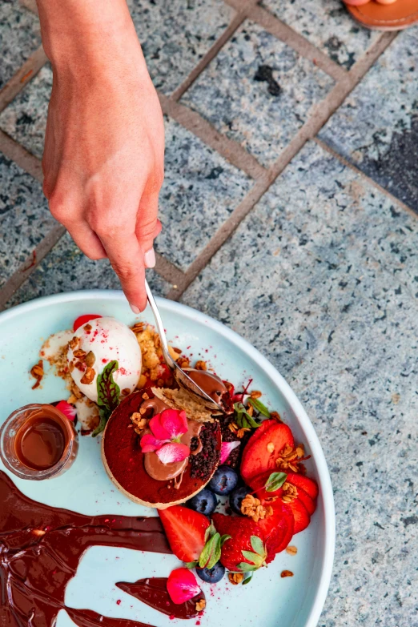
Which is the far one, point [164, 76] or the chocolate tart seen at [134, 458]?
point [164, 76]

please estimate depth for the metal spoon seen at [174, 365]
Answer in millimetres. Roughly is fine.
624

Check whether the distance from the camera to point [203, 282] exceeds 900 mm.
Nope

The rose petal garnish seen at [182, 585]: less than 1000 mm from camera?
Yep

